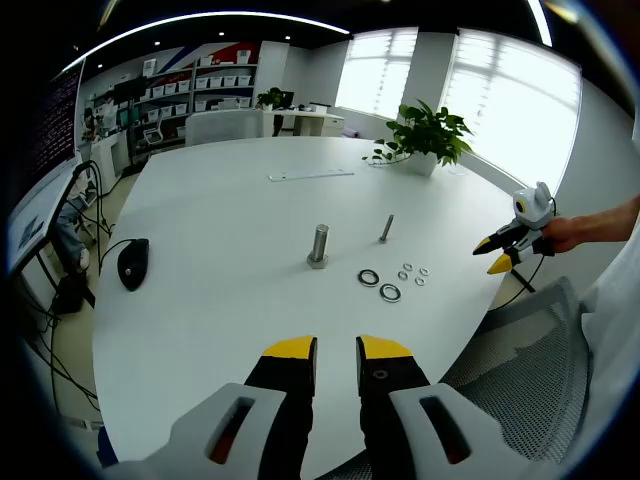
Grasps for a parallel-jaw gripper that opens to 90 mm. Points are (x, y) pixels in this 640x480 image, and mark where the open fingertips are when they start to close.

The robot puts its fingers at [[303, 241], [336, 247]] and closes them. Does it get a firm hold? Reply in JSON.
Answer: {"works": true}

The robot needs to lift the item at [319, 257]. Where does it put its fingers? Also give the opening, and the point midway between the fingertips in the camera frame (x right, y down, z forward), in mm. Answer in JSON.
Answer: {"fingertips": [[308, 243], [331, 244]], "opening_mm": 35, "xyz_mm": [-19, -1, 327]}

